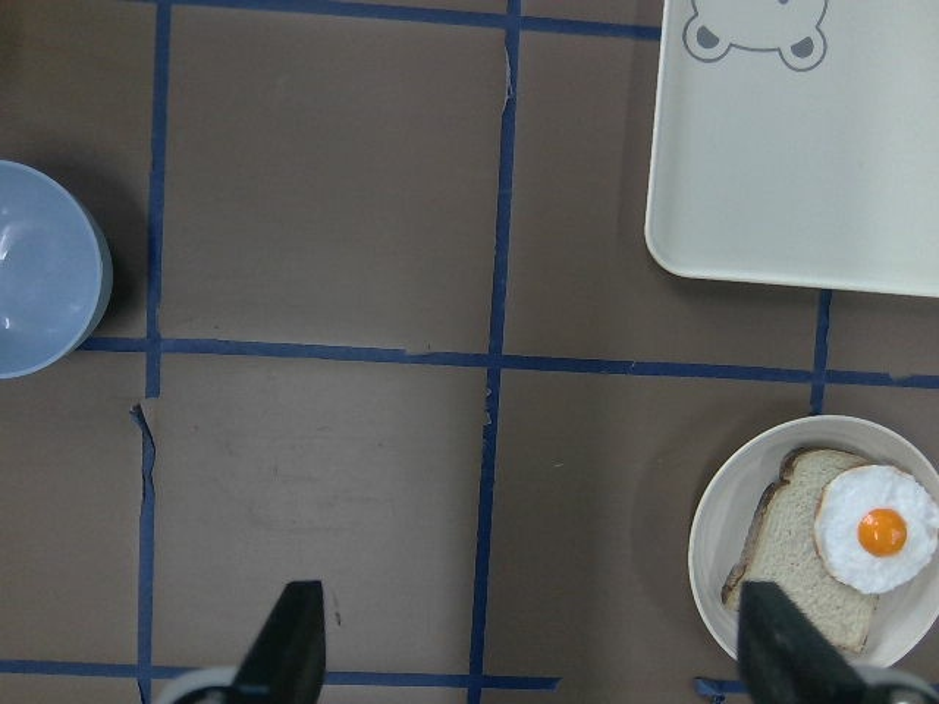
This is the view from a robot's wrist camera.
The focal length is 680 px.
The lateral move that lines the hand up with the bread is 206 millimeters right.
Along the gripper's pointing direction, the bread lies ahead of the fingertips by 318 millimeters.
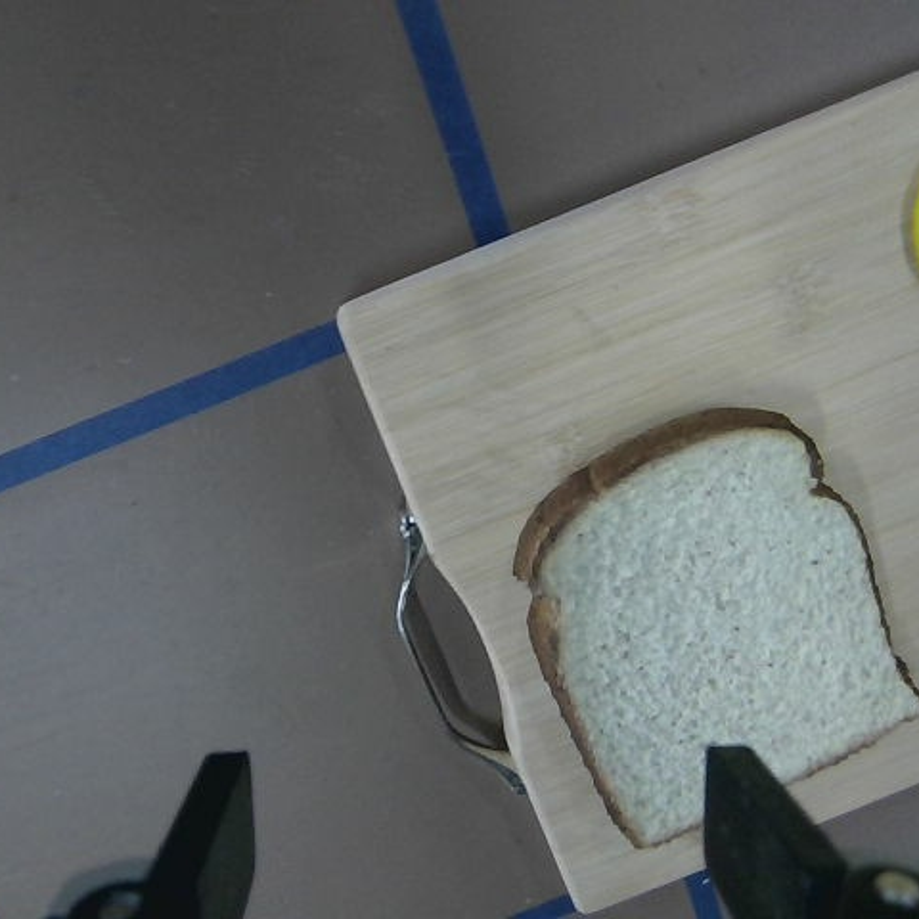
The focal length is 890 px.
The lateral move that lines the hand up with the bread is 74 millimeters right.
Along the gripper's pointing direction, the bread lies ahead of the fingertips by 109 millimeters.
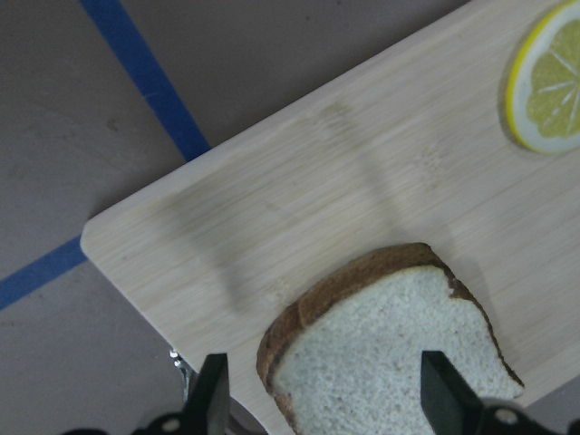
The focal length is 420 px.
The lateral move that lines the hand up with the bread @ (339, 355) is 8 millimeters right.
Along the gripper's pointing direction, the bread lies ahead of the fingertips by 20 millimeters.
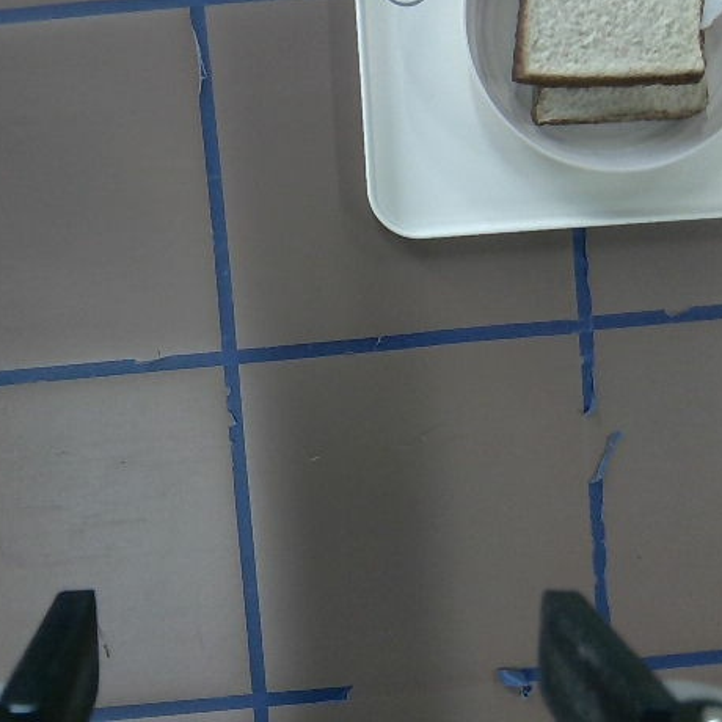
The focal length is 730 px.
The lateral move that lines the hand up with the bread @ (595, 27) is 192 millimeters right.
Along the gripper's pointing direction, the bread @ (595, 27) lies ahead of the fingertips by 312 millimeters.
